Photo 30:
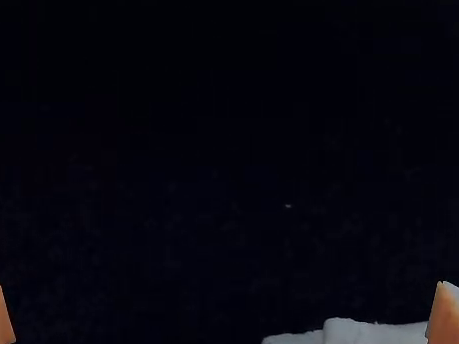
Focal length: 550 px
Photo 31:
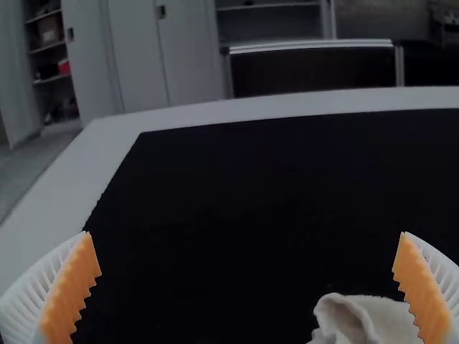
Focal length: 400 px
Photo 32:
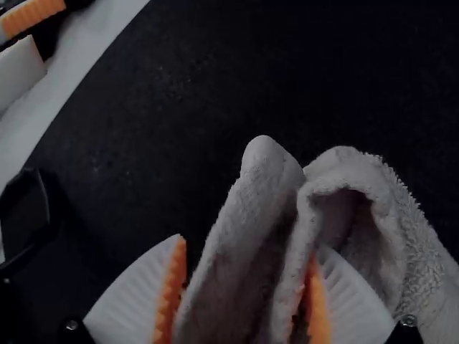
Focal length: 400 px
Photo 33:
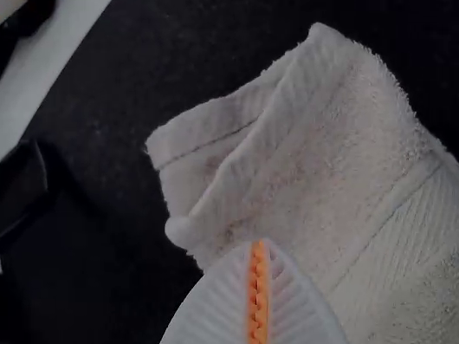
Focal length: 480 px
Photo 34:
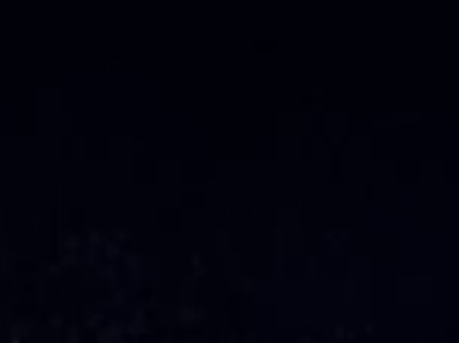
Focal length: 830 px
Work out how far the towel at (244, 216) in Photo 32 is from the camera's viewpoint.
about 0.133 m

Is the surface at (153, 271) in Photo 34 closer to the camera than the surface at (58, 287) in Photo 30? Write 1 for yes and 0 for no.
0

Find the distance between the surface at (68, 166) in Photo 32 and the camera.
about 0.359 m

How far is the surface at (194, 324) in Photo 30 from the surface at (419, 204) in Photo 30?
about 0.150 m

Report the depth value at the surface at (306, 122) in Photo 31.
about 0.828 m

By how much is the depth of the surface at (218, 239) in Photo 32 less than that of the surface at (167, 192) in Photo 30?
0.137 m

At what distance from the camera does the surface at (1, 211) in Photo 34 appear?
about 0.289 m

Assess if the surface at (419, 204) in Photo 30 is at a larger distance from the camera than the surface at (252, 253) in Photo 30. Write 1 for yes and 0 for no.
1

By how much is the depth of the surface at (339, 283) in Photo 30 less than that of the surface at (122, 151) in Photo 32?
0.048 m

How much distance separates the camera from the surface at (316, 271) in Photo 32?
about 0.118 m

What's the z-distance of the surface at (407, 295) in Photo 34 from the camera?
about 0.282 m

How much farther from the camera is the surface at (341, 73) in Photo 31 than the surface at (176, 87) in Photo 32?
1.299 m

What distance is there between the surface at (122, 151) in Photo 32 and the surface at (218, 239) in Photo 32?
about 0.201 m

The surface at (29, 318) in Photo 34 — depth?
about 0.263 m

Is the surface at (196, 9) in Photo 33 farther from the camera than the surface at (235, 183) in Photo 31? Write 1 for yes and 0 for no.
0

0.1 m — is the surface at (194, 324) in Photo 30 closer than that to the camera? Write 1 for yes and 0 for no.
0

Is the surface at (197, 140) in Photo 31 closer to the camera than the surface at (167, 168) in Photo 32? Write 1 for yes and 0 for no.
0

